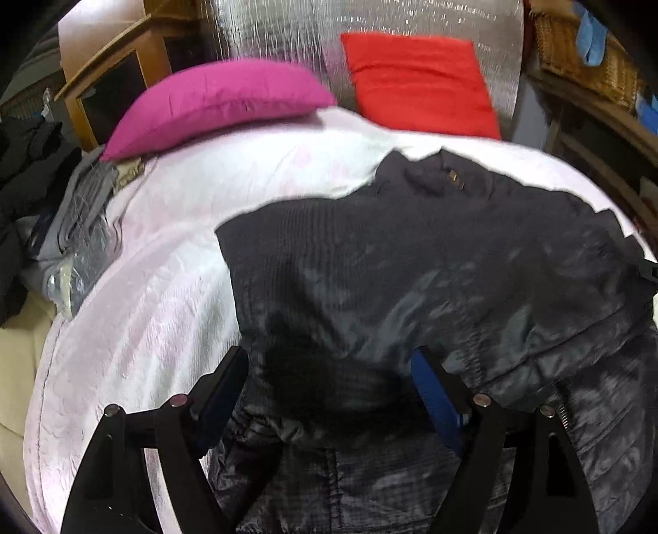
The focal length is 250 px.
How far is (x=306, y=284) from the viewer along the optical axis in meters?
0.162

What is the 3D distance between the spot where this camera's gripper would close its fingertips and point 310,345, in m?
0.013

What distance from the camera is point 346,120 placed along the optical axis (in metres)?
0.380

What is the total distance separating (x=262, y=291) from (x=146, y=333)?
0.505 ft

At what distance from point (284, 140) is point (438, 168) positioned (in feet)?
0.755

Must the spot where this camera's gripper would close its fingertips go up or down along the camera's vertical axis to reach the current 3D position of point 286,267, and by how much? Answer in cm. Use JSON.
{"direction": "up", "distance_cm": 4.4}

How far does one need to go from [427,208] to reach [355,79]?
1.823 feet

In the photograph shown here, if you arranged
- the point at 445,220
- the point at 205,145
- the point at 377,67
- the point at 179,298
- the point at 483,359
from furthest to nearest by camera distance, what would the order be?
the point at 377,67 → the point at 205,145 → the point at 179,298 → the point at 445,220 → the point at 483,359

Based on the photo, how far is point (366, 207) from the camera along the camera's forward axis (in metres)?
0.202

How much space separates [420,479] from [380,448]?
0.109ft

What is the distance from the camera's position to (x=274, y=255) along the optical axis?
179 millimetres

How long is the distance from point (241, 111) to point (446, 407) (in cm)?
41.6

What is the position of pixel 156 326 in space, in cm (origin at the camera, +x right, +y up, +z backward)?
(-17.2, -4.6, -20.7)

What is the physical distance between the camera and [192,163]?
0.344 meters

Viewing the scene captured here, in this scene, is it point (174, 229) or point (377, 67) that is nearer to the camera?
point (174, 229)

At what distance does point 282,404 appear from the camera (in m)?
0.120

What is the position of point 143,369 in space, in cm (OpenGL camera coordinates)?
(-17.2, -8.3, -17.9)

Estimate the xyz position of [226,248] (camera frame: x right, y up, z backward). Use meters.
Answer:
(-0.088, 0.029, -0.206)

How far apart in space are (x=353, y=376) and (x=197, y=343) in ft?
0.469

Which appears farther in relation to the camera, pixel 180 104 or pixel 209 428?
pixel 180 104

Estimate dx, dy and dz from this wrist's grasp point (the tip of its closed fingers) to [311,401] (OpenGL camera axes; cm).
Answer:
(-0.8, -2.8, 1.0)

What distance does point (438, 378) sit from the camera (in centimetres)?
8.0

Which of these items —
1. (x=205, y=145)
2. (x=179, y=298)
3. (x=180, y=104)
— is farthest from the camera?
(x=205, y=145)

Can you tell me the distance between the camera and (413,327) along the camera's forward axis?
0.139 meters

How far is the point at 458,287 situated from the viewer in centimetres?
14.5

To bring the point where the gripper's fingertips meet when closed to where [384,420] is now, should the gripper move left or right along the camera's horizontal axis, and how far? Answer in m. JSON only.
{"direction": "right", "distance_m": 0.031}

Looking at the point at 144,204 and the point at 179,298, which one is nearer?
the point at 179,298
